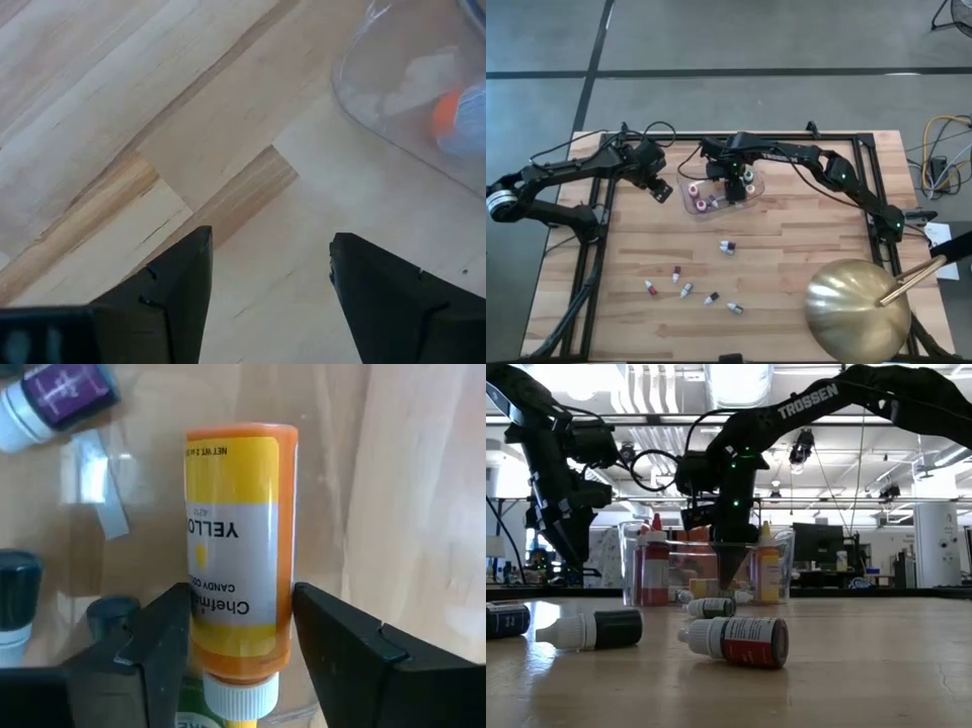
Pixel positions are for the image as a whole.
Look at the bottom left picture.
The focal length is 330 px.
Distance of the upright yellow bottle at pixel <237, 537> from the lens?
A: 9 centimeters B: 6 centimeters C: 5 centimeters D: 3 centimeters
A
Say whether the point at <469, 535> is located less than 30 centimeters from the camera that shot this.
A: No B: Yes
B
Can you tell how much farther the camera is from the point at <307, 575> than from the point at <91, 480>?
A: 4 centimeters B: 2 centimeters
B
